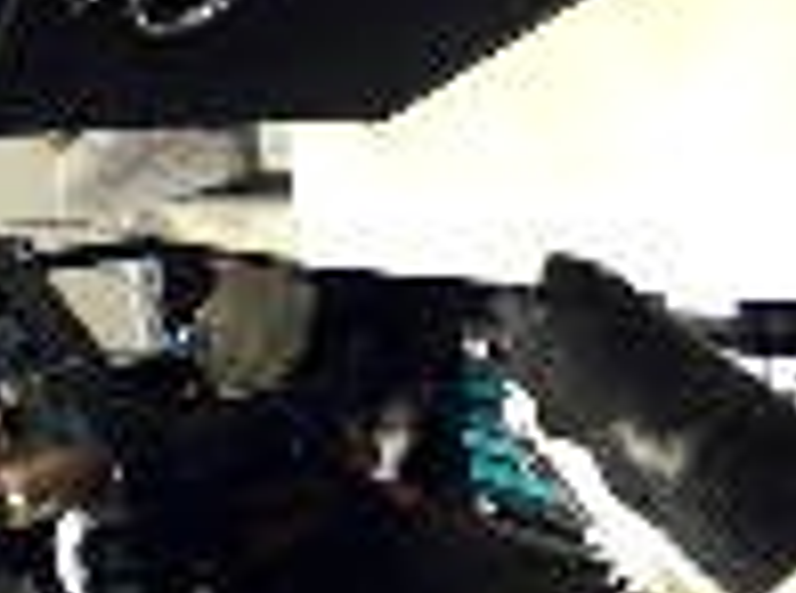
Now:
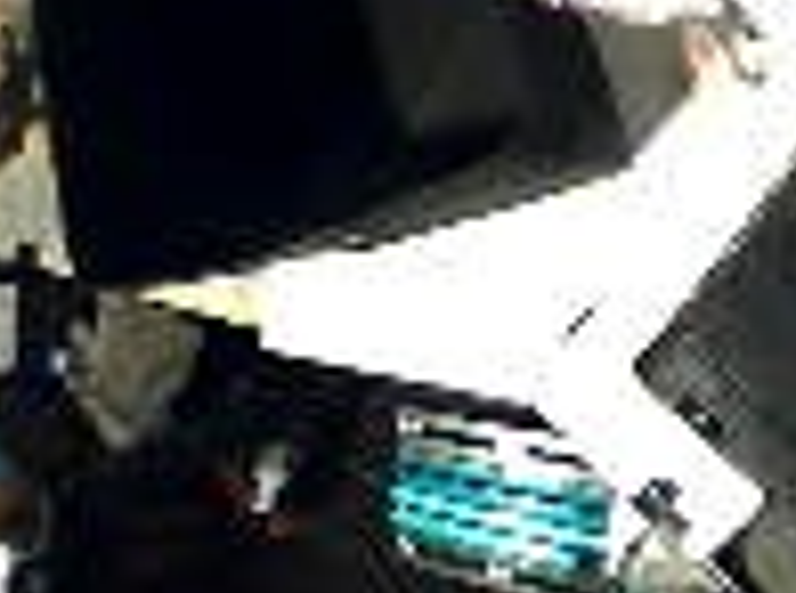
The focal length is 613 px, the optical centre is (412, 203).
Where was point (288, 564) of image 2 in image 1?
[428, 537]
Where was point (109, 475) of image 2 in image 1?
[191, 432]
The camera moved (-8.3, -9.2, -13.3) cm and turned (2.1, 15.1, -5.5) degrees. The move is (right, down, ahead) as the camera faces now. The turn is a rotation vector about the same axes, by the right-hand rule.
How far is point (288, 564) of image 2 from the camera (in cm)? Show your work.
Match in image 1: (428, 537)
Lens distortion: too large to triangulate
Estimated depth ≈ 152.2 cm
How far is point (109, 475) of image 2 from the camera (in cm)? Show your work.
Match in image 1: (191, 432)
Lens distortion: too large to triangulate
Estimated depth ≈ 80.0 cm
